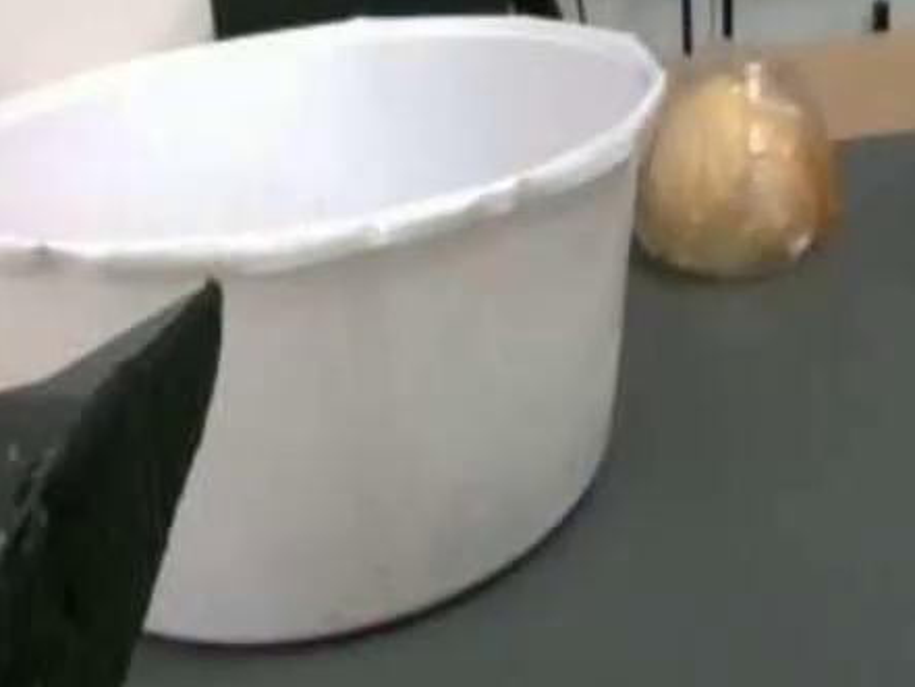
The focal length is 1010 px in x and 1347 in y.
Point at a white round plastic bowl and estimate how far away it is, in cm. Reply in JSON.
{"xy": [333, 291], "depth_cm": 24.0}
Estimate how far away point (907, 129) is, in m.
0.625
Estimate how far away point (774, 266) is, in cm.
45.6
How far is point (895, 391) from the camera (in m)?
0.374
